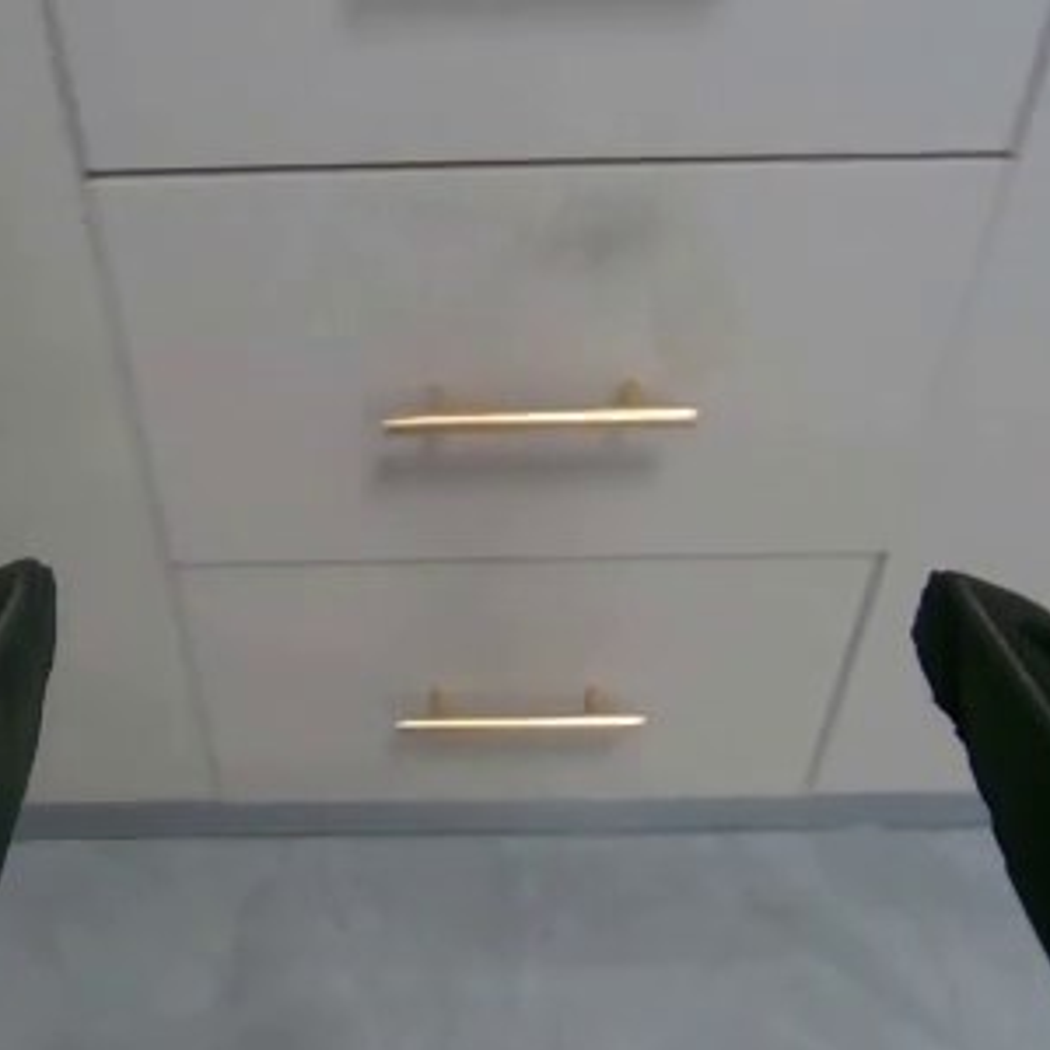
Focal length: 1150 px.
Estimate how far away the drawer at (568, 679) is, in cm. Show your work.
Real size ≈ 41.0 cm
Edge pixels: (206, 684), (835, 676)
Size in the image = √((835 − 206)² + (684 − 676)²) = 629 px
Depth = focal length × real size ÷ size in the image = 1150 × 41.0 ÷ 629 = 75.0 cm
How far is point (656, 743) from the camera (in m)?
0.795
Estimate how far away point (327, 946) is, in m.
0.789
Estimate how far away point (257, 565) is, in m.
0.663
